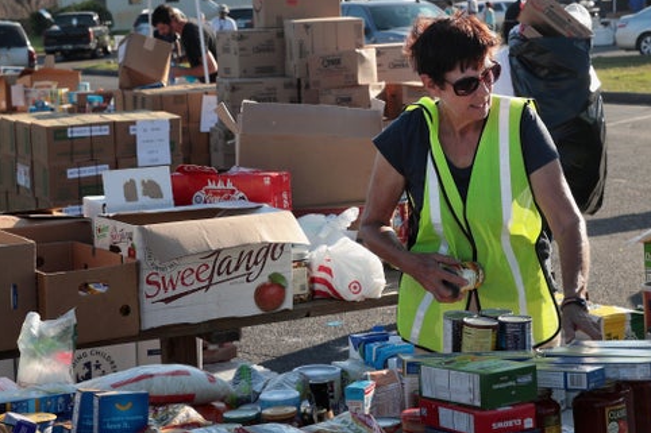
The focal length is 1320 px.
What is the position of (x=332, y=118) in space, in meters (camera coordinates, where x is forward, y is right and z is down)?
(6.34, 0.04, -0.47)

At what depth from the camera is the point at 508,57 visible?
20.1ft

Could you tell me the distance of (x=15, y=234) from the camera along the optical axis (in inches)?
209

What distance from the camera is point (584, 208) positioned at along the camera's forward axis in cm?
617

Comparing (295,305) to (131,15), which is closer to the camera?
(295,305)

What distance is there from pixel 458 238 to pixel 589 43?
2.72m

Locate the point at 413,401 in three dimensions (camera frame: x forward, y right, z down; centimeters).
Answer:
(315, 21, 44)

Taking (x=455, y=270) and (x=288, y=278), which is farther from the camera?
(x=288, y=278)

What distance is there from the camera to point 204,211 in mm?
5361

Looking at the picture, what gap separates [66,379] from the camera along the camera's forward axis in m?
3.22

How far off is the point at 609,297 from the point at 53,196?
363 cm

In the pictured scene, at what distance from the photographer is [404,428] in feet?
9.72

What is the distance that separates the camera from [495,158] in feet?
11.6

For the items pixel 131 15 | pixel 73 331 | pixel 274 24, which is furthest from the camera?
pixel 131 15

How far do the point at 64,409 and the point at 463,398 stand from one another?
859 millimetres

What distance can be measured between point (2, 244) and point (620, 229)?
6971mm

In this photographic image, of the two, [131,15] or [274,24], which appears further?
[131,15]

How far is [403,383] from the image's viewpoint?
315 centimetres

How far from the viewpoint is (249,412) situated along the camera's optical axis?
9.30 feet

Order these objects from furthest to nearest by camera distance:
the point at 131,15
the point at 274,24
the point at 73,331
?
1. the point at 131,15
2. the point at 274,24
3. the point at 73,331

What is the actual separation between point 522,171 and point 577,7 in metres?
2.96

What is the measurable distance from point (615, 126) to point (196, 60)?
7.76 metres

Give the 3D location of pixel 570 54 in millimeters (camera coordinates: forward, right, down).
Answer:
(5898, 1097, -725)
